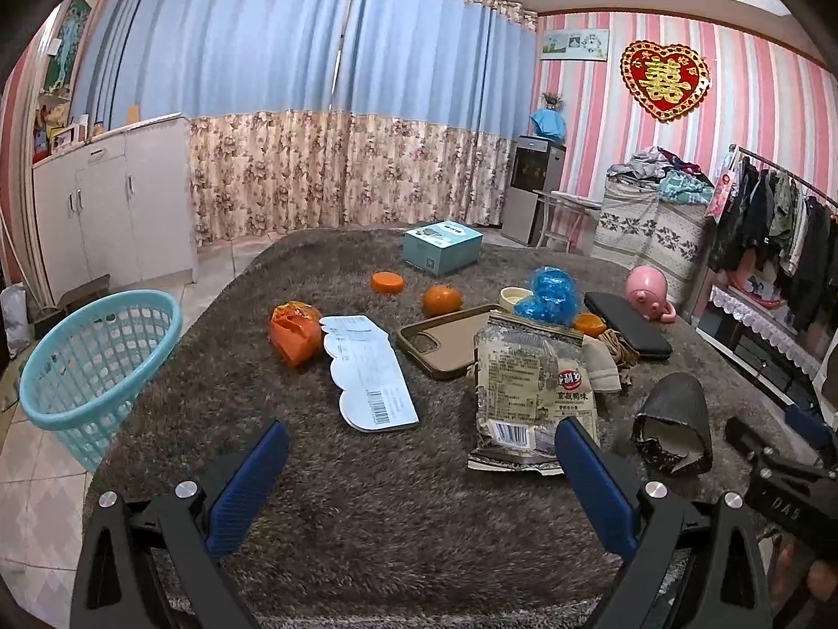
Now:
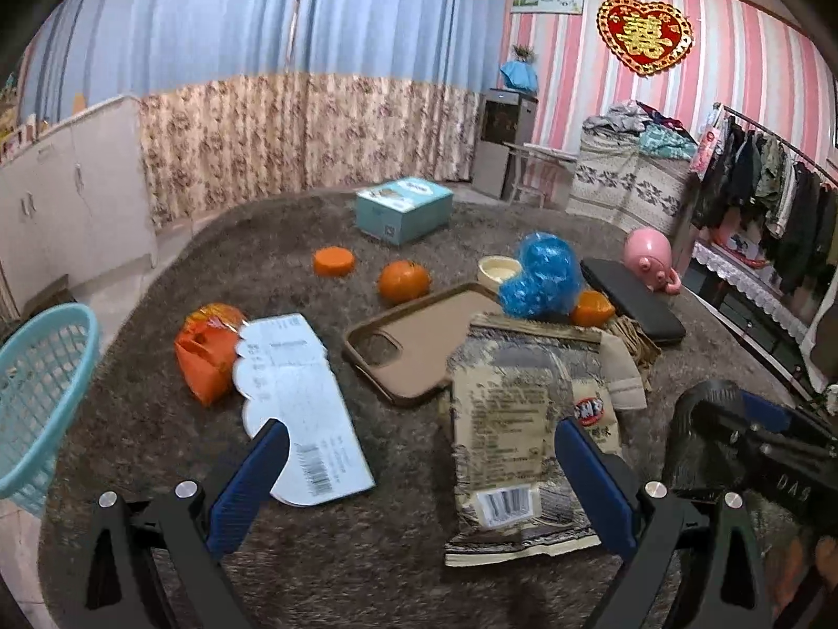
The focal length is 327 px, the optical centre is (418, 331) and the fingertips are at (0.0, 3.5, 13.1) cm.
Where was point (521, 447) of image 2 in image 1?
[521, 396]
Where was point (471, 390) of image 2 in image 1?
[489, 354]
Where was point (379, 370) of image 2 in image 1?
[423, 355]
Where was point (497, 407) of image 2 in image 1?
[505, 366]
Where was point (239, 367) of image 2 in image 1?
[326, 339]
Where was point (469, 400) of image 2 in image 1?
[487, 360]
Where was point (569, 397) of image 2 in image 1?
[555, 367]
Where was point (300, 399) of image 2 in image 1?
[369, 363]
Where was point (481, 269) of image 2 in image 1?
[502, 296]
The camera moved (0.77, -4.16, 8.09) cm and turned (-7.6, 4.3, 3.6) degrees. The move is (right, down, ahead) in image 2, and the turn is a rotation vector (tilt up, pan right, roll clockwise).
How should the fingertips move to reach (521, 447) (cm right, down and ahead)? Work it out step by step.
In image 1: (521, 396)
Lens distortion: small
Corrected for the turn = (521, 396) rotated by (7.6, -4.3, -3.6) degrees = (496, 345)
Disparity in y = 345 − 447 = -102 px
Pixels from centre = 345 − 331 = 14 px
Depth = (focal length × move down − pixels from centre × move ahead) / disparity = (327 × (-4.16) − 14 × 8.09) / (-102) = (-1360.32 − 113.26) / (-102) = -1473.58 / (-102) = 14.4 cm
Right of the camera ≈ 4.9 cm
Down from the camera ≈ 5.5 cm
From the fingertips = (right, down, depth) − fingertips = (4.9, 5.5, 14.4) − (0.0, 3.5, 13.1) = (4.9, 2.0, 1.3) cm
Between the fingers? no
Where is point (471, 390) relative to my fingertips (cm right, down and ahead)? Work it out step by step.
In image 1: (489, 354)
Lens distortion: small
Corrected for the turn = (489, 354) rotated by (7.6, -4.3, -3.6) degrees = (464, 307)
Disparity in y = 307 − 390 = -83 px
Pixels from centre = 307 − 331 = -24 px
Depth = (focal length × move down − pixels from centre × move ahead) / disparity = (327 × (-4.16) − (-24) × 8.09) / (-83) = (-1360.32 − (-194.16)) / (-83) = -1166.16 / (-83) = 14.1 cm
Right of the camera = (x − centre x) × depth / focal length = (471 − 418) × 14.1 / 327 = 2.3 cm
Down from the camera = (y − centre y) × depth / focal length = (390 − 331) × 14.1 / 327 = 2.5 cm
From the fingertips = (right, down, depth) − fingertips = (2.3, 2.5, 14.1) − (0.0, 3.5, 13.1) = (2.3, -1.0, 1.0) cm
Between the fingers? maybe
